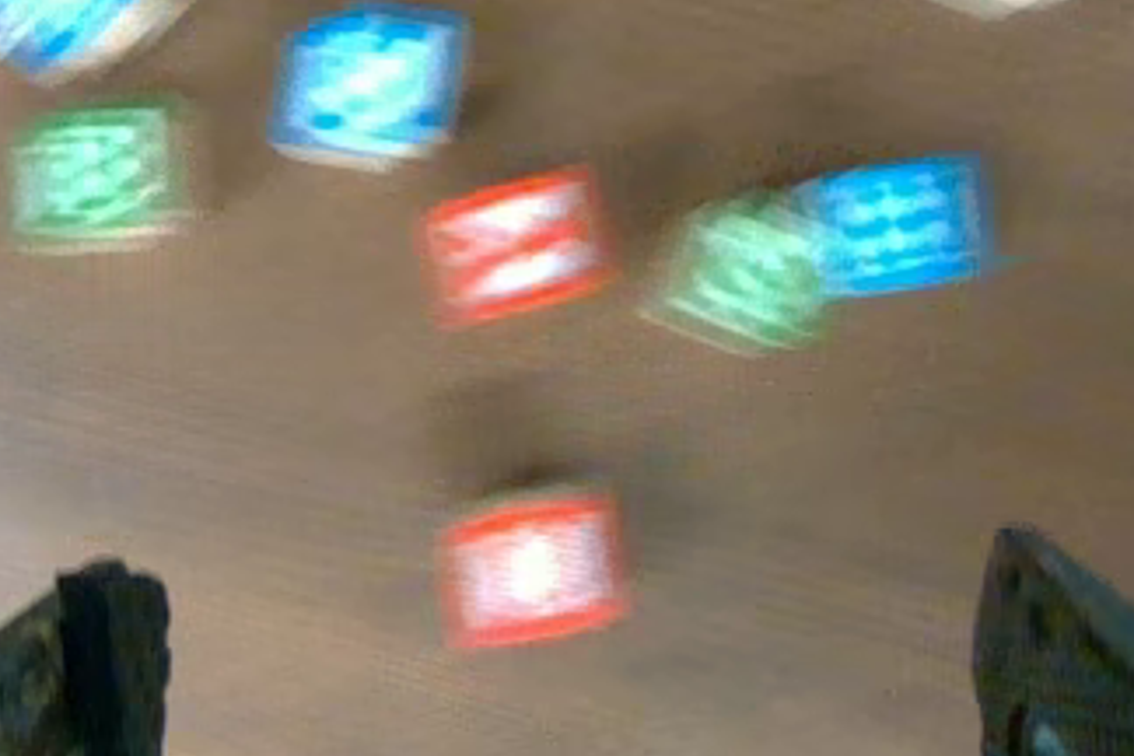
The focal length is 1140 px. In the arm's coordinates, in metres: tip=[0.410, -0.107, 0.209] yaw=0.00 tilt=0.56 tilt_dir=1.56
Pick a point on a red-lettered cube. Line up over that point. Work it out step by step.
Red-lettered cube: pixel (526, 551)
Where the gripper would land: (523, 422)
Gap right in the picture ≈ 0.001 m
Gap up in the picture ≈ -0.029 m
Picture right, in the arm's axes = (cos(yaw), sin(yaw)) = (cos(0.00), sin(0.00)) = (1.000, 0.000)
Picture up, in the arm's axes = (-sin(yaw), cos(yaw)) = (0.000, 1.000)
Move = gap right × picture right + gap up × picture up = 0.001 × (1.000, 0.000) + (-0.029) × (0.000, 1.000) = (0.001, -0.029) m
Target = tip + move = (0.410, -0.107) + (0.001, -0.029) = (0.411, -0.136) m
Length of the move = √(0.001² + (-0.029)²) = 0.029 m
Lined up to begin with (within 0.02 m)? 0.029 ≥ 0.02, so no
